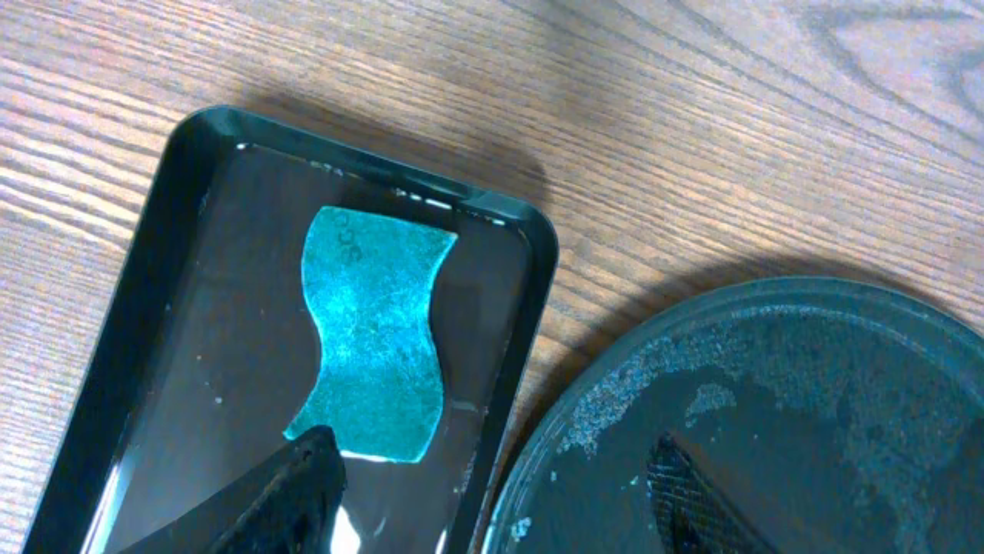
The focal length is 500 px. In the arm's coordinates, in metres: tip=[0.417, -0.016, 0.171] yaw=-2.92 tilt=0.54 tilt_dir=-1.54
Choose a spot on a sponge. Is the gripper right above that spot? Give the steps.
Sponge: at (374, 254)
Where the gripper would land: (456, 364)
Error right in the picture ≈ -0.041 m
Error up in the picture ≈ 0.055 m
Picture right, in the arm's axes = (cos(yaw), sin(yaw)) = (cos(-2.92), sin(-2.92)) = (-0.976, -0.220)
Picture up, in the arm's axes = (-sin(yaw), cos(yaw)) = (0.220, -0.976)
Move = error right × picture right + error up × picture up = -0.041 × (-0.976, -0.220) + 0.055 × (0.220, -0.976) = (0.052, -0.045) m
Goal = tip + move = (0.417, -0.016) + (0.052, -0.045) = (0.469, -0.061) m
Length of the move = √(0.052² + (-0.045)²) = 0.069 m
Lined up (within 0.02 m)? 0.069 ≥ 0.02, so no
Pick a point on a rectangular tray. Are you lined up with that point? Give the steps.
Rectangular tray: at (203, 367)
Where the gripper would land: (456, 364)
Error right in the picture ≈ -0.130 m
Error up in the picture ≈ -0.001 m
Picture right, in the arm's axes = (cos(yaw), sin(yaw)) = (cos(-2.92), sin(-2.92)) = (-0.976, -0.220)
Picture up, in the arm's axes = (-sin(yaw), cos(yaw)) = (0.220, -0.976)
Move = error right × picture right + error up × picture up = -0.130 × (-0.976, -0.220) + (-0.001) × (0.220, -0.976) = (0.127, 0.030) m
Goal = tip + move = (0.417, -0.016) + (0.127, 0.030) = (0.544, 0.014) m
Length of the move = √(0.127² + 0.030²) = 0.130 m
Lined up (within 0.02 m)? 0.130 ≥ 0.02, so no
